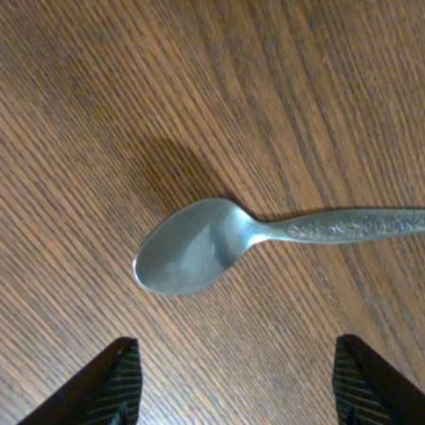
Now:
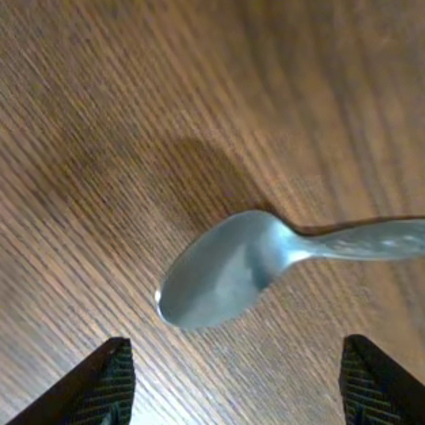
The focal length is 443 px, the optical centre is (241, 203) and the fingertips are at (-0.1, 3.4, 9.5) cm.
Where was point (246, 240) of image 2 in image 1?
[210, 224]
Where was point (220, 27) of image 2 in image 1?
[187, 49]
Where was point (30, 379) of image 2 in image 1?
[31, 343]
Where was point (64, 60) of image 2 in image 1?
[60, 76]
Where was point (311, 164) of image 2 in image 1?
[266, 161]
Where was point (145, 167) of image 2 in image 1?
[127, 162]
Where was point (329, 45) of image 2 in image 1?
[277, 63]
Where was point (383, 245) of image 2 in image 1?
[332, 230]
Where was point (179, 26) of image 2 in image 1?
[153, 48]
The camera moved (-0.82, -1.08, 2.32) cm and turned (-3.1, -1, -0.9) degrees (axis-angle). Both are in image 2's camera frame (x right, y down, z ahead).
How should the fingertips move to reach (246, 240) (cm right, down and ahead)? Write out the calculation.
Same point in image 1: (210, 224)
Lens distortion: small
Without the rotation = (210, 224) rotated by (3.1, 1, 0.9) degrees = (218, 200)
Parallax in y = 200 − 240 = -40 px
Pixels from centre = 200 − 203 = -3 px
Depth = (focal length × move down − pixels from centre × move ahead) / parallax = (443 × (-1.08) − (-3) × 2.32) / (-40) = (-478.44 − (-6.96)) / (-40) = -471.48 / (-40) = 11.8 cm
Right of the camera = (x − centre x) × depth / focal length = (246 − 241) × 11.8 / 443 = 0.1 cm
Down from the camera = (y − centre y) × depth / focal length = (240 − 203) × 11.8 / 443 = 1.0 cm
From the fingertips = (right, down, depth) − fingertips = (0.1, 1.0, 11.8) − (-0.1, 3.4, 9.5) = (0.2, -2.4, 2.3) cm
Between the fingers? no
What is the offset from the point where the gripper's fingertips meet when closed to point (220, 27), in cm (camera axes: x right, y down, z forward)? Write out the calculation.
Same point in image 1: (187, 49)
Lens distortion: small
Without the rotation = (187, 49) rotated by (3.1, 1, 0.9) degrees = (196, 21)
Parallax in x = 196 − 220 = -24 px
Pixels from centre = 196 − 241 = -45 px
Depth = (focal length × move right − pixels from centre × move ahead) / parallax = (443 × (-0.82) − (-45) × 2.32) / (-24) = (-363.26 − (-104.4)) / (-24) = -258.86 / (-24) = 10.8 cm
Right of the camera = (x − centre x) × depth / focal length = (220 − 241) × 10.8 / 443 = -0.5 cm
Down from the camera = (y − centre y) × depth / focal length = (27 − 203) × 10.8 / 443 = -4.3 cm
From the fingertips = (right, down, depth) − fingertips = (-0.5, -4.3, 10.8) − (-0.1, 3.4, 9.5) = (-0.4, -7.7, 1.3) cm
Between the fingers? no
